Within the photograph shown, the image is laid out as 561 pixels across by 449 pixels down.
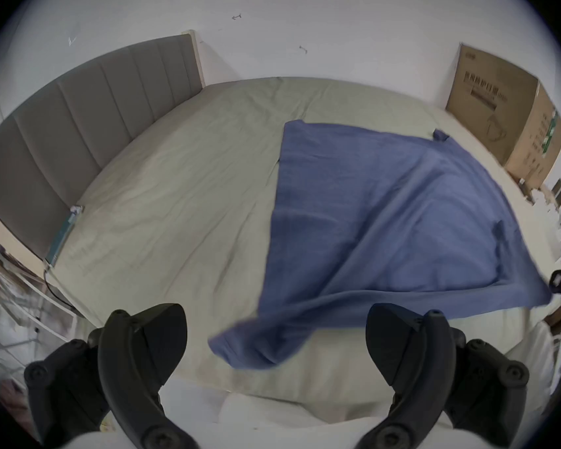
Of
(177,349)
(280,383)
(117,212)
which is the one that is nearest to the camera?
(177,349)

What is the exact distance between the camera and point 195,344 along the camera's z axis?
0.500 ft

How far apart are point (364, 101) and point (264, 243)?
2.165 feet

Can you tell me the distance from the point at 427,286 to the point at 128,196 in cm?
51.1

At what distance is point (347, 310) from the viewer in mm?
166

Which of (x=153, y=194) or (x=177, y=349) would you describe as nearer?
(x=177, y=349)

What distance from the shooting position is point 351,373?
0.435 feet

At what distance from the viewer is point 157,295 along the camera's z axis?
0.180 meters

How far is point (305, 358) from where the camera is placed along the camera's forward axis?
0.479 feet

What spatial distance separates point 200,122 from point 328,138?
0.373 meters

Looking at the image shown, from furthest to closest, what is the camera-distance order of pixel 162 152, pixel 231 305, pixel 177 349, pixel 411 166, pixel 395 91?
pixel 395 91, pixel 162 152, pixel 411 166, pixel 231 305, pixel 177 349

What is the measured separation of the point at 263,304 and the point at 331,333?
74mm

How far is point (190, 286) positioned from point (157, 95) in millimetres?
792

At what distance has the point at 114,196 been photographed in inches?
11.56

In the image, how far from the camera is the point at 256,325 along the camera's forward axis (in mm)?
160

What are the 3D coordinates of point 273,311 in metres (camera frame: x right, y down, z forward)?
(-0.006, 0.085, 0.172)

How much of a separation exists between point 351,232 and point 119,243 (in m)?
0.343

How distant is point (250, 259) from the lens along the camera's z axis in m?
0.209

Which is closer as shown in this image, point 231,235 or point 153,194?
point 231,235

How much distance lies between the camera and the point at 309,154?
0.327 meters

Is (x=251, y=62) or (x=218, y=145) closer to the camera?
(x=218, y=145)

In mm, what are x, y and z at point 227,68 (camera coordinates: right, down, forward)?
(-296, -885, 792)

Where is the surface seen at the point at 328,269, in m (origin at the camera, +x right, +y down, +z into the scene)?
(0.052, 0.049, 0.197)
